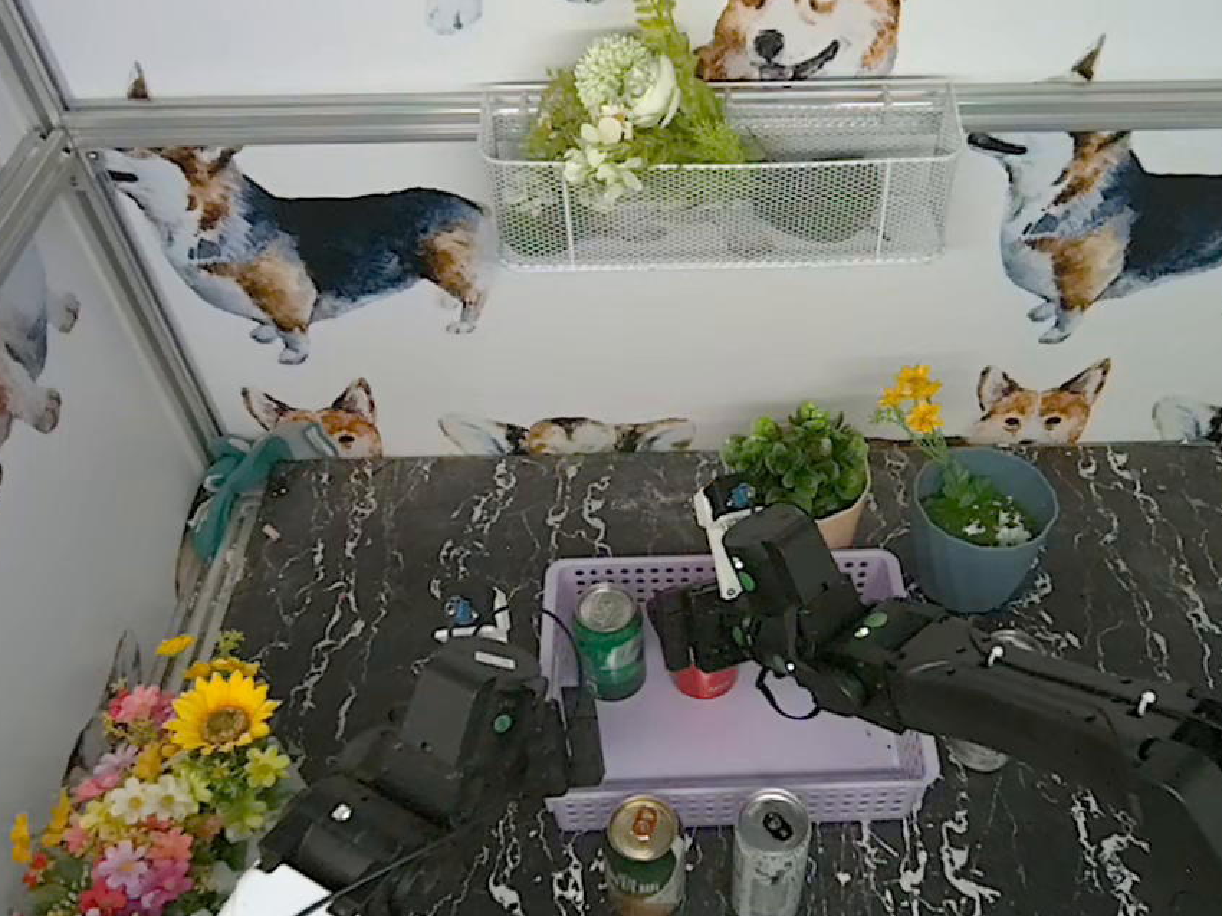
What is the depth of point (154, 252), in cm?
105.8
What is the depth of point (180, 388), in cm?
114.7
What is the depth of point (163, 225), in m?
1.039
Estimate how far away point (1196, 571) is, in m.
1.140
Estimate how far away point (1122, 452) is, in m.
1.247
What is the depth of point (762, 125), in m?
0.933
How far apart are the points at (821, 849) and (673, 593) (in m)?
0.281
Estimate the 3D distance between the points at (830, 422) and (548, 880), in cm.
50.6
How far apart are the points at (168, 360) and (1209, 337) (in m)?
1.107
